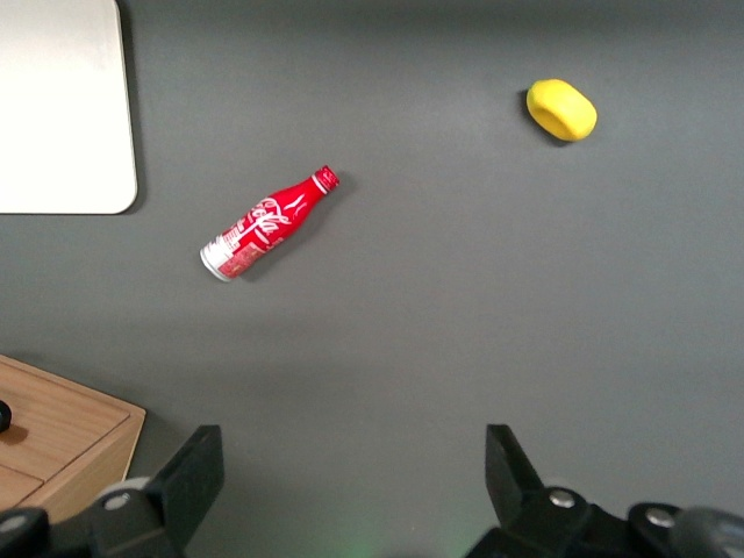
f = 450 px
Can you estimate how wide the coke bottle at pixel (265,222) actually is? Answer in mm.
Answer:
51 mm
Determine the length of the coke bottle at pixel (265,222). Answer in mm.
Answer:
185 mm
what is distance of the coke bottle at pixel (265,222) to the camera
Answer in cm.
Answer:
51.2 cm
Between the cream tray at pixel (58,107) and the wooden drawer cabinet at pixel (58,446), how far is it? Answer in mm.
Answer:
409 mm
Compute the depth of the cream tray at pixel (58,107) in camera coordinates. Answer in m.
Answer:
0.552 m
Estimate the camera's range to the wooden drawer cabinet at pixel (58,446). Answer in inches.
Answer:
19.8 in
